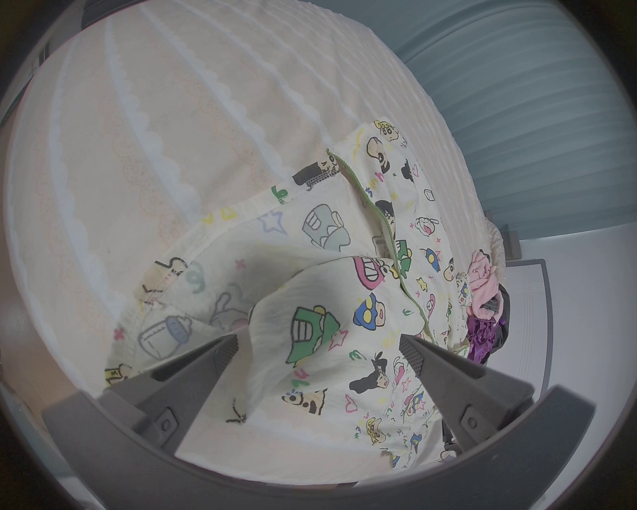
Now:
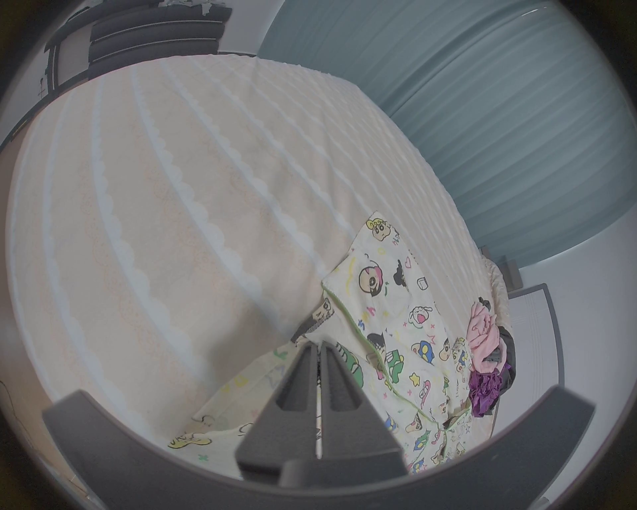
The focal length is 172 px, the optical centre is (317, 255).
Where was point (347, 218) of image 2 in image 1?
[354, 111]
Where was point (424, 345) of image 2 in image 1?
[430, 253]
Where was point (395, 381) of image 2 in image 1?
[403, 275]
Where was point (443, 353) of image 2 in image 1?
[448, 272]
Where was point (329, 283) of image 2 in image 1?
[335, 150]
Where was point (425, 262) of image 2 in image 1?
[431, 184]
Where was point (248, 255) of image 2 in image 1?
[254, 108]
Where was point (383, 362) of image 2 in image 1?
[392, 241]
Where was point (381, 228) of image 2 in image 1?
[389, 132]
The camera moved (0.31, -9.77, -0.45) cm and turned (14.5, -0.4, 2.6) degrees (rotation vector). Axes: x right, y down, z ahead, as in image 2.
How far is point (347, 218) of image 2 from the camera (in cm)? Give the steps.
Match in image 1: (354, 111)
Lens distortion: too large to triangulate
Depth by eye ~ 24.8 cm
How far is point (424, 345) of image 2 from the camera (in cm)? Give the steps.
Match in image 1: (430, 253)
Lens distortion: too large to triangulate
Depth by eye ~ 23.6 cm
